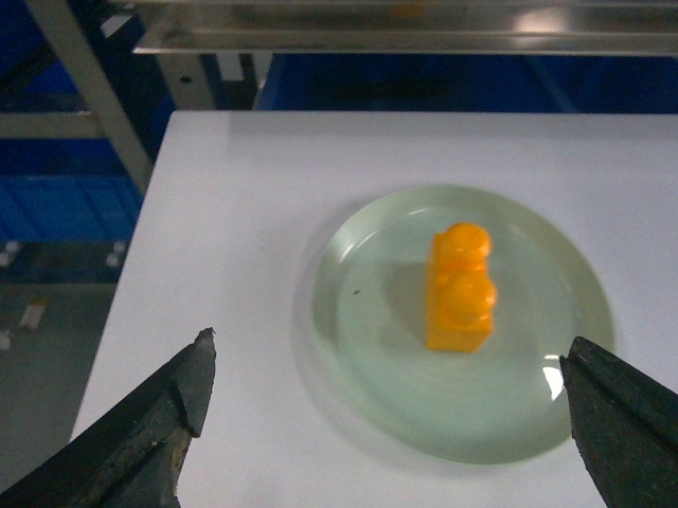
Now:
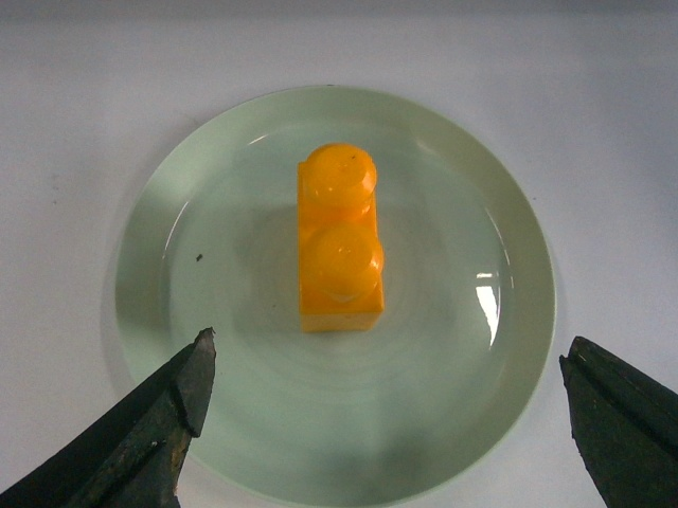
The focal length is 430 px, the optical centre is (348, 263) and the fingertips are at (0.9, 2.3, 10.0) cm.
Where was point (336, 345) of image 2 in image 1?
[449, 361]
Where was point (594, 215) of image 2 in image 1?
[648, 289]
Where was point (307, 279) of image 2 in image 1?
[444, 305]
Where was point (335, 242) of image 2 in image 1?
[466, 281]
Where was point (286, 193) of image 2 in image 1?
[416, 255]
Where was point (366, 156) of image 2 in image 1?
[484, 231]
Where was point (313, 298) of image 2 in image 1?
[445, 319]
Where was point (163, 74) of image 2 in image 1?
[334, 170]
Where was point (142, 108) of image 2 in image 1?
[320, 192]
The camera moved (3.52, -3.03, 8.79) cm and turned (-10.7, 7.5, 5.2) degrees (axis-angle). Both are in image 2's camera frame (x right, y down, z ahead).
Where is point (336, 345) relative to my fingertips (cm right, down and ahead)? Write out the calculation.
Match in image 1: (449, 361)
Lens distortion: small
Without the rotation = (449, 361) rotated by (10.7, -7.5, -5.2) degrees = (394, 271)
Shift in y = 271 - 345 = -74 px
Pixels from centre = 271 - 263 = 8 px
Depth = (focal length * move down - pixels from centre * move ahead) / shift = (430 * (-3.03) - 8 * 8.79) / (-74) = (-1302.9 - 70.32) / (-74) = -1373.22 / (-74) = 18.6 cm
Right of the camera = (x - centre x) * depth / focal length = (336 - 348) * 18.6 / 430 = -0.5 cm
Down from the camera = (y - centre y) * depth / focal length = (345 - 263) * 18.6 / 430 = 3.5 cm
From the fingertips = (right, down, depth) - fingertips = (-0.5, 3.5, 18.6) - (0.9, 2.3, 10.0) = (-1.4, 1.2, 8.6) cm
Between the fingers? no
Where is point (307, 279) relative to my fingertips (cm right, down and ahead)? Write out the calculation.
Match in image 1: (444, 305)
Lens distortion: small
Without the rotation = (444, 305) rotated by (10.7, -7.5, -5.2) degrees = (386, 218)
Shift in x = 386 - 307 = 79 px
Pixels from centre = 386 - 348 = 38 px
Depth = (focal length * move right - pixels from centre * move ahead) / shift = (430 * 3.52 - 38 * 8.79) / 79 = (1513.6 - 334.02) / 79 = 1179.58 / 79 = 14.9 cm
Right of the camera = (x - centre x) * depth / focal length = (307 - 348) * 14.9 / 430 = -1.4 cm
Down from the camera = (y - centre y) * depth / focal length = (279 - 263) * 14.9 / 430 = 0.6 cm
From the fingertips = (right, down, depth) - fingertips = (-1.4, 0.6, 14.9) - (0.9, 2.3, 10.0) = (-2.3, -1.7, 4.9) cm
Between the fingers? no
